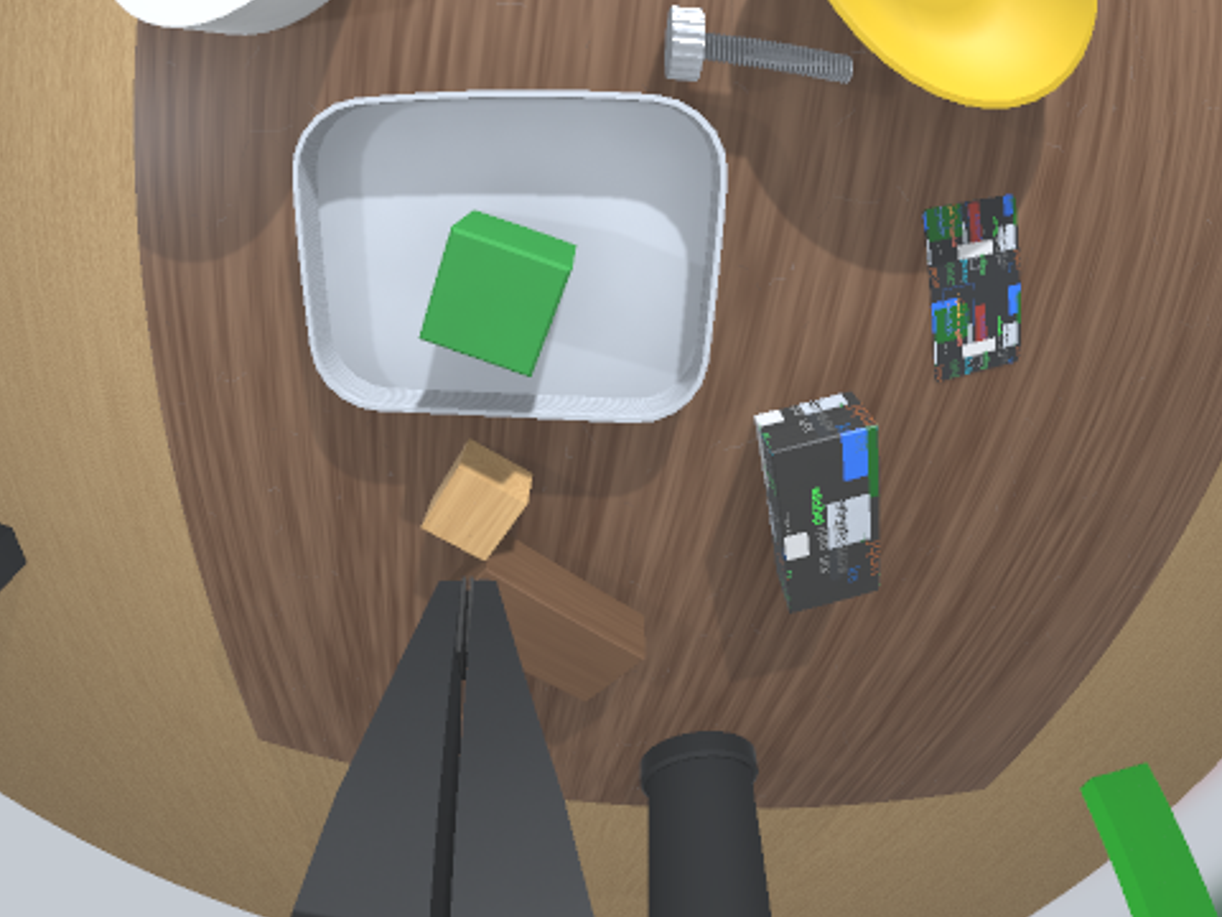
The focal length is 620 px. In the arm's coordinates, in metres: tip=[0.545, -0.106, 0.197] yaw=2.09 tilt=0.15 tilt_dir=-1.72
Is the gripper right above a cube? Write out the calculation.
Cube: pixel (497, 291)
Spot straight below the gripper: (536, 341)
Error right in the image: about -0.009 m
Error up in the image: about 0.035 m
Image right, in the arm's axes = (cos(yaw), sin(yaw)) = (cos(2.09), sin(2.09)) = (-0.496, 0.868)
Image up, in the arm's axes = (-sin(yaw), cos(yaw)) = (-0.868, -0.496)
Move = error right * image right + error up * image up = -0.009 * (-0.496, 0.868) + 0.035 * (-0.868, -0.496) = (-0.026, -0.025) m
New position = tip + move = (0.545, -0.106) + (-0.026, -0.025) = (0.519, -0.131) m
Distance to move = sqrt((-0.026)^2 + (-0.025)^2) = 0.036 m
Lined up (within 0.02 m)? 0.036 >= 0.02, so no
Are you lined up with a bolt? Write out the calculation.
Bolt: pixel (737, 49)
Spot straight below the gripper: (536, 341)
Error right in the image: about 0.076 m
Error up in the image: about 0.126 m
Image right, in the arm's axes = (cos(yaw), sin(yaw)) = (cos(2.09), sin(2.09)) = (-0.496, 0.868)
Image up, in the arm's axes = (-sin(yaw), cos(yaw)) = (-0.868, -0.496)
Move = error right * image right + error up * image up = 0.076 * (-0.496, 0.868) + 0.126 * (-0.868, -0.496) = (-0.147, 0.003) m
New position = tip + move = (0.545, -0.106) + (-0.147, 0.003) = (0.398, -0.103) m
Distance to move = sqrt((-0.147)^2 + 0.003^2) = 0.147 m
Lined up (within 0.02 m)? 0.147 >= 0.02, so no
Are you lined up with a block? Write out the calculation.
Block: pixel (477, 500)
Spot straight below the gripper: (536, 341)
Error right in the image: about -0.026 m
Error up in the image: about -0.069 m
Image right, in the arm's axes = (cos(yaw), sin(yaw)) = (cos(2.09), sin(2.09)) = (-0.496, 0.868)
Image up, in the arm's axes = (-sin(yaw), cos(yaw)) = (-0.868, -0.496)
Move = error right * image right + error up * image up = -0.026 * (-0.496, 0.868) + (-0.069) * (-0.868, -0.496) = (0.073, 0.012) m
New position = tip + move = (0.545, -0.106) + (0.073, 0.012) = (0.618, -0.094) m
Distance to move = sqrt(0.073^2 + 0.012^2) = 0.074 m
Lined up (within 0.02 m)? 0.074 >= 0.02, so no
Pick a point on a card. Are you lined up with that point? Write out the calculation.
Card: pixel (973, 284)
Spot straight below the gripper: (536, 341)
Error right in the image: about 0.205 m
Error up in the image: about 0.041 m
Image right, in the arm's axes = (cos(yaw), sin(yaw)) = (cos(2.09), sin(2.09)) = (-0.496, 0.868)
Image up, in the arm's axes = (-sin(yaw), cos(yaw)) = (-0.868, -0.496)
Move = error right * image right + error up * image up = 0.205 * (-0.496, 0.868) + 0.041 * (-0.868, -0.496) = (-0.137, 0.158) m
New position = tip + move = (0.545, -0.106) + (-0.137, 0.158) = (0.408, 0.052) m
Distance to move = sqrt((-0.137)^2 + 0.158^2) = 0.209 m
Lined up (within 0.02 m)? 0.209 >= 0.02, so no
